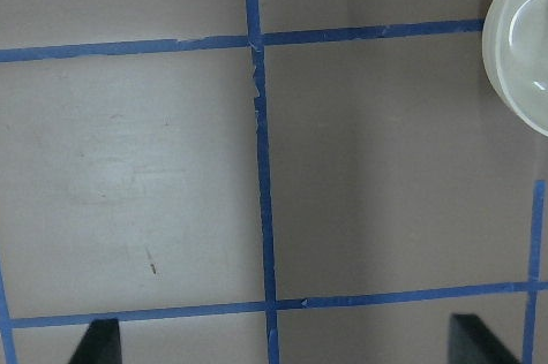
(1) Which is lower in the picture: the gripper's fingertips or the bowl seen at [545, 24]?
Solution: The gripper's fingertips
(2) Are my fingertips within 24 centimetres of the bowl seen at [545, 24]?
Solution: No
